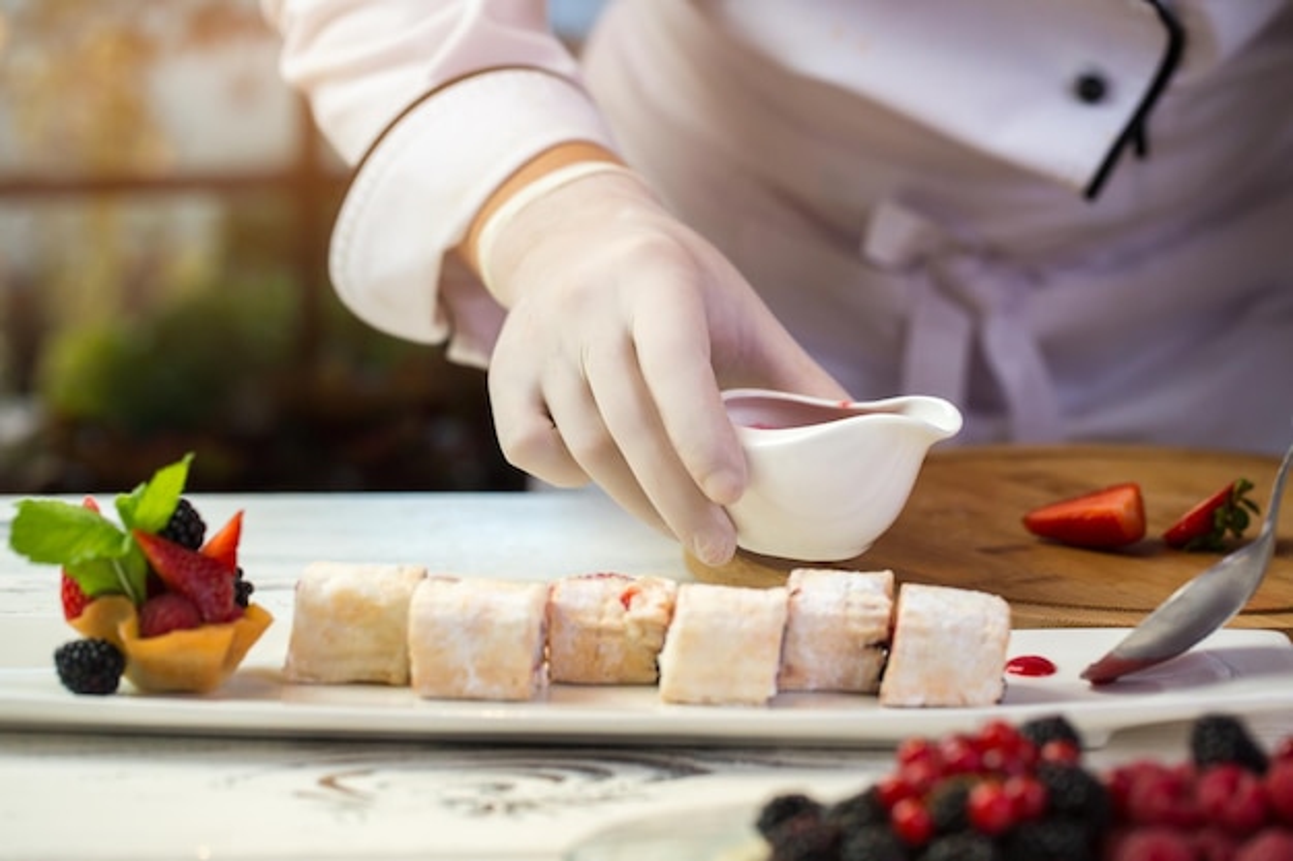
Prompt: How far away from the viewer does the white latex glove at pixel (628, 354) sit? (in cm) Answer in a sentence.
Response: In camera coordinates, the white latex glove at pixel (628, 354) has a depth of 89.9 cm.

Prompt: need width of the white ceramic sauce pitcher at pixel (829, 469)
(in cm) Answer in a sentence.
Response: In reality, the white ceramic sauce pitcher at pixel (829, 469) is 5.6 cm wide.

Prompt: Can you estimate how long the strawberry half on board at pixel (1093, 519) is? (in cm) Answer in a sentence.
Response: The true length of the strawberry half on board at pixel (1093, 519), not its pixel size, is 4.6 cm.

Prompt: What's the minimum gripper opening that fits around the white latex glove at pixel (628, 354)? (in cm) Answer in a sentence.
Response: The real width of the white latex glove at pixel (628, 354) is roughly 10.2 cm.

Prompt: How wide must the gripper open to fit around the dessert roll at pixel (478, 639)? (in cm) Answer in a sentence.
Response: The estimated width of the dessert roll at pixel (478, 639) is 4.1 cm.

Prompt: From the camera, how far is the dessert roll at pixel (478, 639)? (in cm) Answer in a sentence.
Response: In camera coordinates, the dessert roll at pixel (478, 639) has a depth of 79.0 cm.

